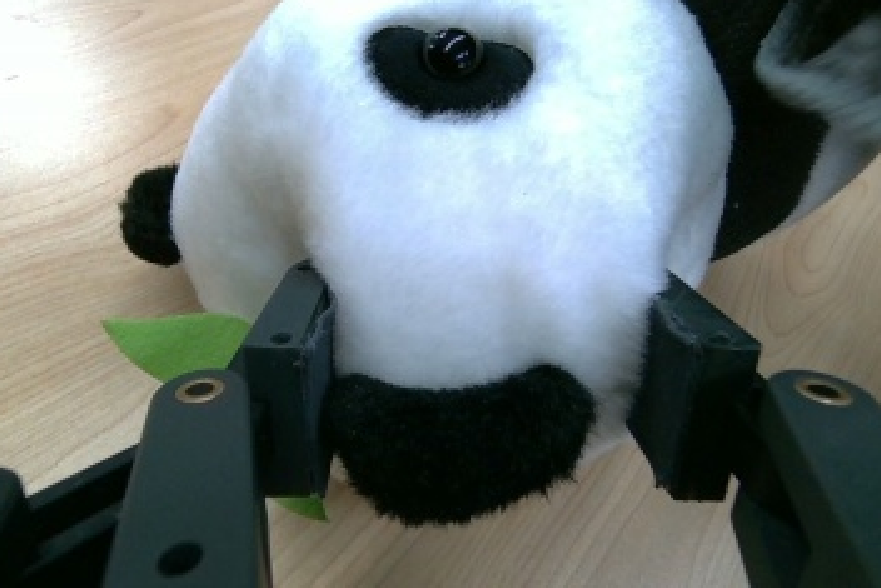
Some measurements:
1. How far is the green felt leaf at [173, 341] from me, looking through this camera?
Estimated at 125mm.
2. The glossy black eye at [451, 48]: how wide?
The glossy black eye at [451, 48]: about 10mm.
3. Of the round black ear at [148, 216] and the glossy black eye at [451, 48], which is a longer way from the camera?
The round black ear.
